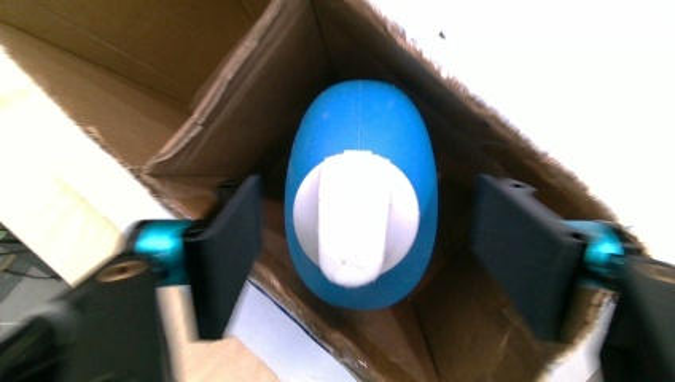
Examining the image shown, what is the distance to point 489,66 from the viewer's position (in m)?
0.278

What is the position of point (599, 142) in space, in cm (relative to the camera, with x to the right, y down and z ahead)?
(20.5, -3.8, 26.9)

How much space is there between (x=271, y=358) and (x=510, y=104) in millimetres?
284

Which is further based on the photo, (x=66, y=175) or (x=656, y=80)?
(x=66, y=175)

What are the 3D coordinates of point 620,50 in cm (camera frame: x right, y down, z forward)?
(22.1, -11.1, 26.8)

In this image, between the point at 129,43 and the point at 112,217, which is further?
the point at 112,217

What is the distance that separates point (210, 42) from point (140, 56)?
57mm

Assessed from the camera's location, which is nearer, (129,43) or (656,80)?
(129,43)

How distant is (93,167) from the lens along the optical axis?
0.990 ft

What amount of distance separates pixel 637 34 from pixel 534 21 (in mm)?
78

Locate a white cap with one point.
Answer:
(362, 215)

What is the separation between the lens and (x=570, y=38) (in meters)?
0.272

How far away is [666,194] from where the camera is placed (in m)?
0.263

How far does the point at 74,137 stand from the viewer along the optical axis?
30.6 centimetres

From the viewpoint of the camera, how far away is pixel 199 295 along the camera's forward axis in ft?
0.247

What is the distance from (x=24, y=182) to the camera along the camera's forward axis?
0.308 m

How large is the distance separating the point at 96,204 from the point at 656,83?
46.9 centimetres

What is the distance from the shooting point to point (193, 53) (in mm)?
251

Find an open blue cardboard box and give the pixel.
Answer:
(241, 88)
